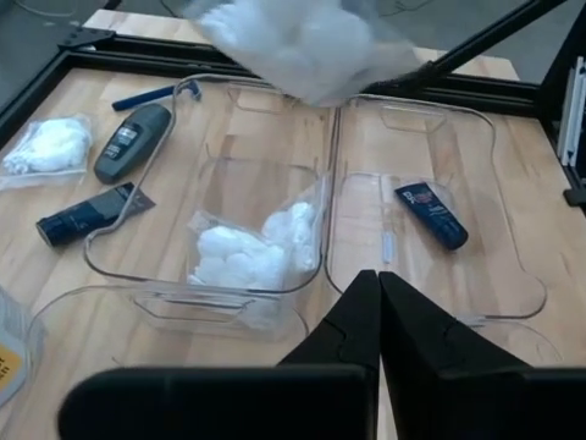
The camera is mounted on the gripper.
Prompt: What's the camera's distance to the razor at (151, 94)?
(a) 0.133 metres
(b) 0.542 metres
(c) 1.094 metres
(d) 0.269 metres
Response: (b) 0.542 metres

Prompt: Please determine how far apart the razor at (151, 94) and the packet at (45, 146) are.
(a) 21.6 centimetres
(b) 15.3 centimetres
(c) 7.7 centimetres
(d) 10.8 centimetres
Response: (b) 15.3 centimetres

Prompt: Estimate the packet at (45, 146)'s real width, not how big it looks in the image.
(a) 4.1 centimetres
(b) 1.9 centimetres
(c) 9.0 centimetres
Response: (c) 9.0 centimetres

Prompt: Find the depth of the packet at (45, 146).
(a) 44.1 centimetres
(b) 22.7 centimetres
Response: (a) 44.1 centimetres

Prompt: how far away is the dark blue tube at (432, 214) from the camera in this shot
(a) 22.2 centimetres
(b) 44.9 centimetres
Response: (b) 44.9 centimetres

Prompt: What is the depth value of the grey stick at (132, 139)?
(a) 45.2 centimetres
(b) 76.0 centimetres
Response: (a) 45.2 centimetres

